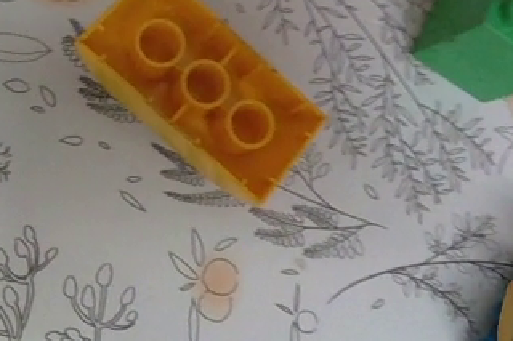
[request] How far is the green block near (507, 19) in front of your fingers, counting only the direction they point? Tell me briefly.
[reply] Roughly 3.7 in.
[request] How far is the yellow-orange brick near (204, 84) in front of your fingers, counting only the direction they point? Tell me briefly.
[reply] Roughly 3.3 in.
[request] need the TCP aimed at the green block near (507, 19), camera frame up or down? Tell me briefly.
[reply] Up.
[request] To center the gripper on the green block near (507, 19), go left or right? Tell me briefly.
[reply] Looks like right.
